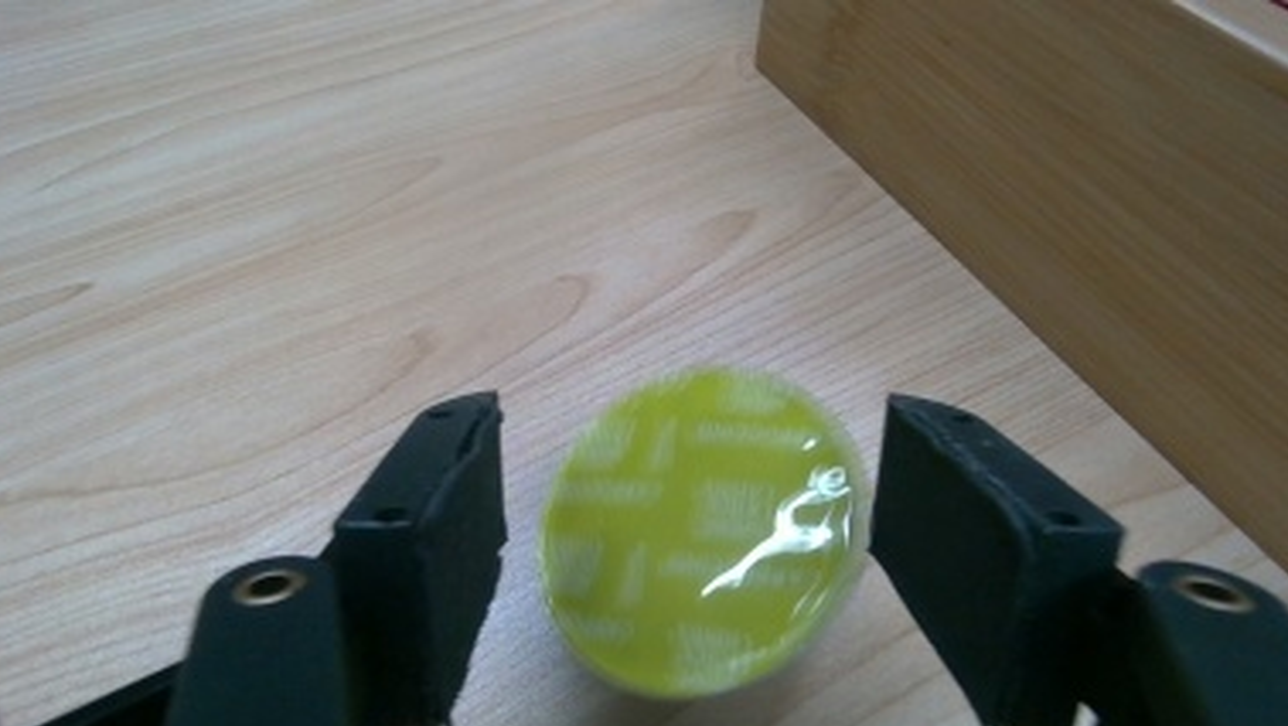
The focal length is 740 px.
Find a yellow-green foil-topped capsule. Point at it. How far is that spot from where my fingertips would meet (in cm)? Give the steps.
Where the fingertips would meet: pixel (683, 458), depth ≈ 11.4 cm
Yellow-green foil-topped capsule: pixel (700, 530), depth ≈ 9.8 cm
Ahead = object depth - fingertip depth = 9.8 - 11.4 = -1.6 cm
Right of the fingertips ≈ 0.1 cm
Down from the fingertips ≈ 0.8 cm
Straight-line distance = √(ahead² + right² + down²) = √((-1.6)² + 0.1² + 0.8²) = 1.8 cm
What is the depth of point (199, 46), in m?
0.250
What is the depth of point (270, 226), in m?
0.203
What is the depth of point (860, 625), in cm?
14.3
